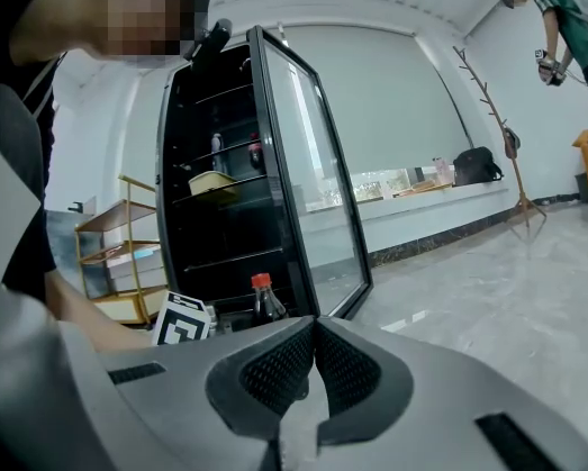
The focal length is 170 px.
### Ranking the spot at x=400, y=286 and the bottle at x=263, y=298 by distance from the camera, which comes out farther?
The spot at x=400, y=286

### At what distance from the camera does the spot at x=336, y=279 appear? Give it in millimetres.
About 481 mm

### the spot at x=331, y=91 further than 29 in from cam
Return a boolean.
True

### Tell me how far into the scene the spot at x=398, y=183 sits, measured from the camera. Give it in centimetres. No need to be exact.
About 110 cm

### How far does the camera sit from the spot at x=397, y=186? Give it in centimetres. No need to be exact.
About 110 cm

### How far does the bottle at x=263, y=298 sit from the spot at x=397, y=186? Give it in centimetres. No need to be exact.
About 126 cm

